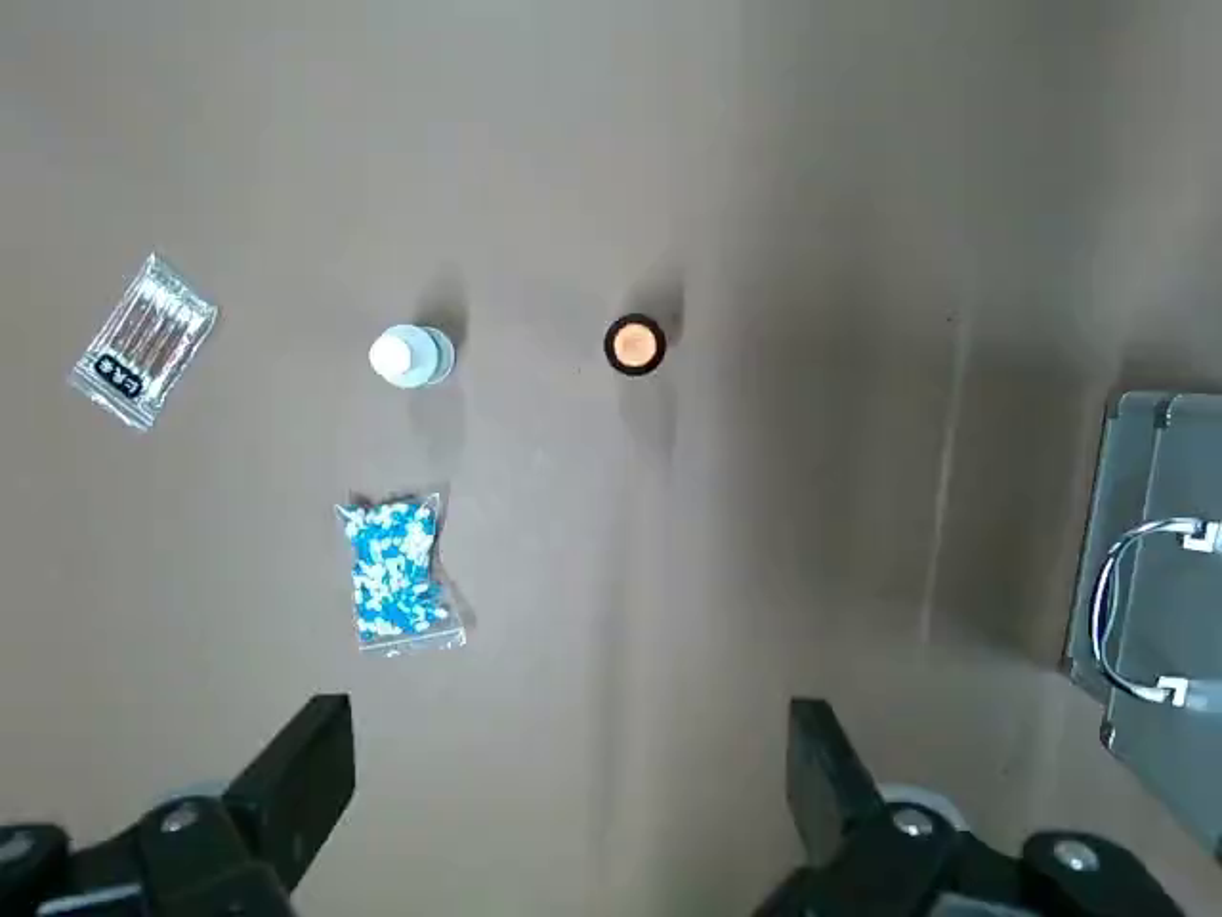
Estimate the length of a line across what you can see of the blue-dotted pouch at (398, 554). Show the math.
Physical size ≈ 13.1 cm
Opposite edges: (391, 502), (413, 648)
Size in pixels = √((413 - 391)² + (648 - 502)²) = 148 px
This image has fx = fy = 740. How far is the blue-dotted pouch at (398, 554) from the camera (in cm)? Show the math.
Distance from the camera = focal length · physical size / size in pixels = 740 · 13.1 / 148 = 65.5 cm
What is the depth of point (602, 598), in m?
0.635
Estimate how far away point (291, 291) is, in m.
0.599
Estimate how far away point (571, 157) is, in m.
0.579
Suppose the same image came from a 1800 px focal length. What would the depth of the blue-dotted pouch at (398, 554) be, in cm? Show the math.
Distance from the camera = focal length · physical size / size in pixels = 1800 · 13.1 / 148 = 159.3 cm
